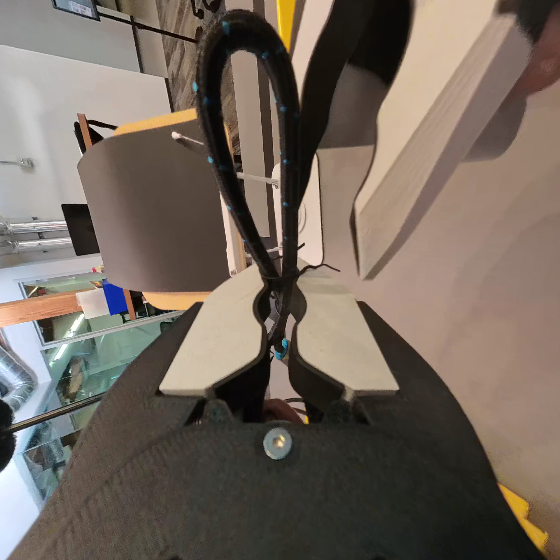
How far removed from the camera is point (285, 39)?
0.29 m

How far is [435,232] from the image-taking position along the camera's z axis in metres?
0.28

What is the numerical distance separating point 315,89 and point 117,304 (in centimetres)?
181.7

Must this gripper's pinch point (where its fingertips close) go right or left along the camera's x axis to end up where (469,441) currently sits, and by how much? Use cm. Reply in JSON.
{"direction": "right", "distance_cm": 4.2}

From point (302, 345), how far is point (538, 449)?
0.34 m

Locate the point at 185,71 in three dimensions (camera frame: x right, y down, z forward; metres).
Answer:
(-1.271, -2.794, 3.145)

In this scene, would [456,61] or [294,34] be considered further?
[294,34]

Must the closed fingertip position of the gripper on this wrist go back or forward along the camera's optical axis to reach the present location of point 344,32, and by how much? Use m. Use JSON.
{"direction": "back", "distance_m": 0.055}

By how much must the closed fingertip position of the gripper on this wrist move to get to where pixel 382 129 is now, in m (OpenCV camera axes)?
(0.028, -0.031, -0.078)

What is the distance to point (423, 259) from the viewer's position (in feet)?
0.99

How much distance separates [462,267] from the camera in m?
0.27

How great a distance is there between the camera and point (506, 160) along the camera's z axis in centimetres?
22.0

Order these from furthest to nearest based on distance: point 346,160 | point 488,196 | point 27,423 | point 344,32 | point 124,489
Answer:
point 27,423
point 346,160
point 488,196
point 344,32
point 124,489

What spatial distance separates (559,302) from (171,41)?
505.8 centimetres

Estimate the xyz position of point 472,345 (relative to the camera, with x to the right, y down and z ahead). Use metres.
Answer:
(0.225, 0.077, 0.275)

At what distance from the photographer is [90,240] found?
1.52 metres

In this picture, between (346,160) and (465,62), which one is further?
(346,160)

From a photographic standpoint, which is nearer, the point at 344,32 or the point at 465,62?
the point at 465,62

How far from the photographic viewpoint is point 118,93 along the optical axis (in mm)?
3622

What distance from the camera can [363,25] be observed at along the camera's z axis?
0.09m

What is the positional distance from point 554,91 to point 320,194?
29.0cm

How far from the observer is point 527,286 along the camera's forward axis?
0.23 meters

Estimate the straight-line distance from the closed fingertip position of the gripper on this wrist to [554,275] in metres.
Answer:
0.25

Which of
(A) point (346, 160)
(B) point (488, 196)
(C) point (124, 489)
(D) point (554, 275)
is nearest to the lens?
(C) point (124, 489)

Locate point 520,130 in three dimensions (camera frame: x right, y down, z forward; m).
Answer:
(0.213, -0.132, 0.208)

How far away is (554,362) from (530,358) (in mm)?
15

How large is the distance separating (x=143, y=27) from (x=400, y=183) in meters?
3.50
